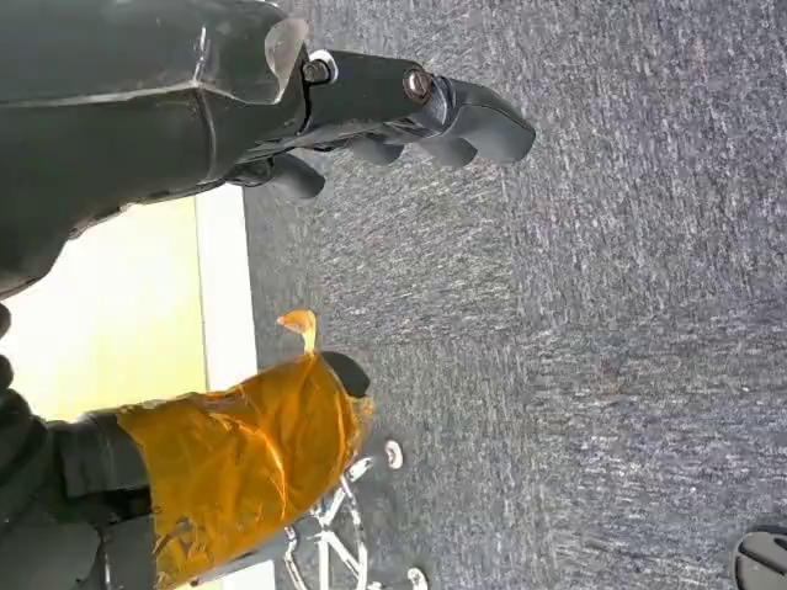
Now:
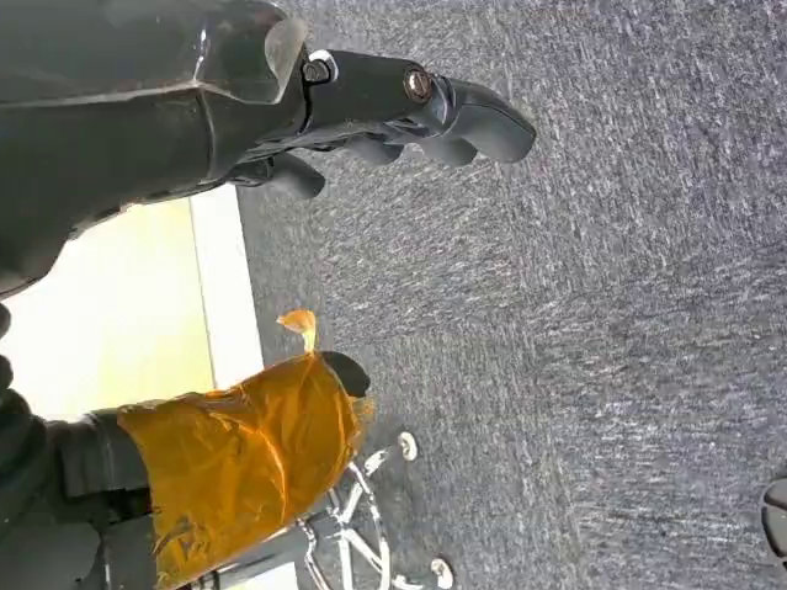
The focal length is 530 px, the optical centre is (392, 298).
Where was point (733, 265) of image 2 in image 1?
[729, 316]
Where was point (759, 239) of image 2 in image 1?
[756, 294]
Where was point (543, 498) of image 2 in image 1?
[523, 521]
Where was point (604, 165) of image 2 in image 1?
[610, 202]
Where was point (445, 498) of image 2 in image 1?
[426, 509]
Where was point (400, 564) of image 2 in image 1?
[377, 569]
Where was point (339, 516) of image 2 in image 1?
[321, 518]
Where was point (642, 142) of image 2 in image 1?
[650, 183]
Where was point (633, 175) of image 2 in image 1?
[639, 215]
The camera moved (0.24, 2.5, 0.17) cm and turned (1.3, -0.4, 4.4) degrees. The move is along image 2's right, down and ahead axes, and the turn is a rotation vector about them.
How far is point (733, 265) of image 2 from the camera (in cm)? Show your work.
Same point in image 1: (729, 316)
Lens distortion: small
With the camera's turn undone = (729, 316) rotated by (-1.3, 0.4, -4.4) degrees = (735, 302)
Disparity in y = 302 − 265 = 37 px
Pixels from centre = 302 − 298 = 4 px
Depth = (focal length × move down − pixels from centre × move ahead) / disparity = (530 × 2.5 − 4 × 0.17) / 37 = (1325 − 0.68) / 37 = 1324.32 / 37 = 35.8 cm
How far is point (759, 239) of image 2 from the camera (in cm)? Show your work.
Same point in image 1: (756, 294)
Lens distortion: small
With the camera's turn undone = (756, 294) rotated by (-1.3, 0.4, -4.4) degrees = (760, 278)
Disparity in y = 278 − 239 = 39 px
Pixels from centre = 278 − 298 = -20 px
Depth = (focal length × move down − pixels from centre × move ahead) / disparity = (530 × 2.5 − (-20) × 0.17) / 39 = (1325 − (-3.4)) / 39 = 1328.4 / 39 = 34.1 cm
